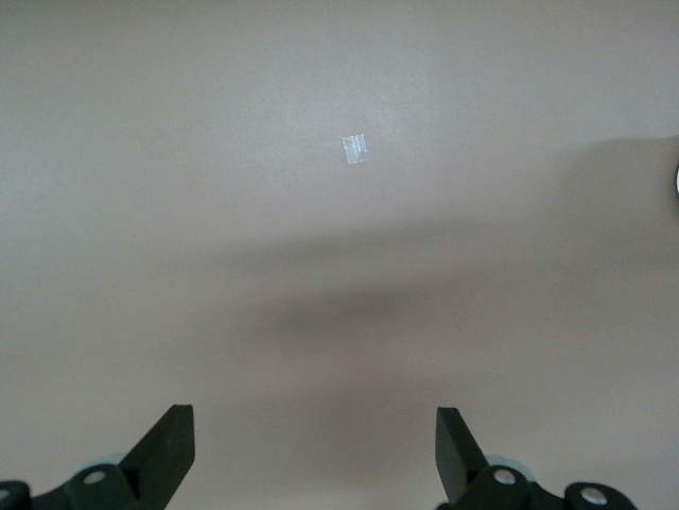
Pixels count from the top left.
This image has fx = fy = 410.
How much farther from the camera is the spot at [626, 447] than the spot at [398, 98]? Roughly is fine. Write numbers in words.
three inches
